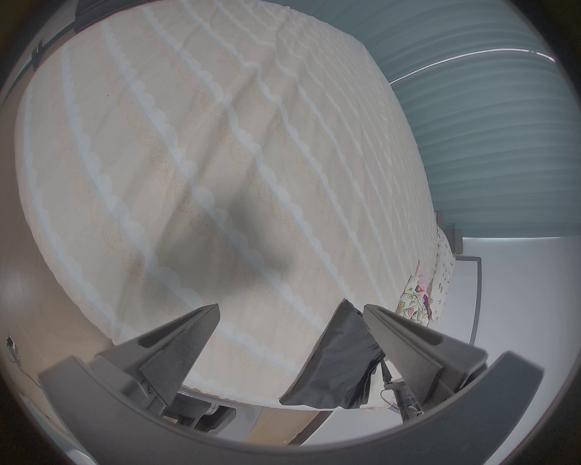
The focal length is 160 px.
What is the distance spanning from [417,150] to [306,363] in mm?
1281

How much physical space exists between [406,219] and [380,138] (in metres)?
0.294

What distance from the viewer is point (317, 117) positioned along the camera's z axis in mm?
225

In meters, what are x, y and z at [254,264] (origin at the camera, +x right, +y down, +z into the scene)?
(-0.037, 0.035, 0.167)

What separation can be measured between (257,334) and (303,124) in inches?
11.48

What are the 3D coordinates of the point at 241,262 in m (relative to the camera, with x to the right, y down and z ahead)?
(-0.049, 0.031, 0.159)

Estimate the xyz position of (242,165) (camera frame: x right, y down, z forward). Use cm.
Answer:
(-5.0, -7.2, 15.8)

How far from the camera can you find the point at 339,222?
24.9 cm

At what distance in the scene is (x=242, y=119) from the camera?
0.154 meters

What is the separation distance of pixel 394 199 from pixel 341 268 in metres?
0.310

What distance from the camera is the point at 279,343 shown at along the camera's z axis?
181mm

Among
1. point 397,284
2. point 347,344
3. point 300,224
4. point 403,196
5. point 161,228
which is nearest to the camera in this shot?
point 161,228

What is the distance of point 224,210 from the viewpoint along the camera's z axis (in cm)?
14.9

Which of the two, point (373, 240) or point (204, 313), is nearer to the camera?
point (204, 313)

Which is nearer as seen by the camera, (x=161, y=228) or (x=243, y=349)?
(x=161, y=228)

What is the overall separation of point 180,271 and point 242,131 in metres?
0.159

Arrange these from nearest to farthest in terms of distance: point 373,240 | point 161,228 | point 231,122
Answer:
point 161,228 → point 231,122 → point 373,240

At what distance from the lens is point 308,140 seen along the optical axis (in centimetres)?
21.2

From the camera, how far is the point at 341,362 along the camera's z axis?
22.8 centimetres

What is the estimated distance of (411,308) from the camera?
40.5cm

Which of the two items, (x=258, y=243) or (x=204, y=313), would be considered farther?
(x=258, y=243)

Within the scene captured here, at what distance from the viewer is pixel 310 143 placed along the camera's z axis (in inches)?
8.45

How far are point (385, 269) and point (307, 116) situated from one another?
0.389 metres
